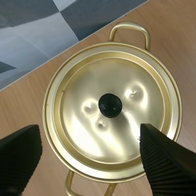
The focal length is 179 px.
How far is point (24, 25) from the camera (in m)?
0.254
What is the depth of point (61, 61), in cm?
31.6
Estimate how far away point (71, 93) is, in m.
0.238
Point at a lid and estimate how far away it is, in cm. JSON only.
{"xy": [93, 127], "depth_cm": 22.0}
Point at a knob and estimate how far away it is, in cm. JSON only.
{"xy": [109, 106], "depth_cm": 19.3}
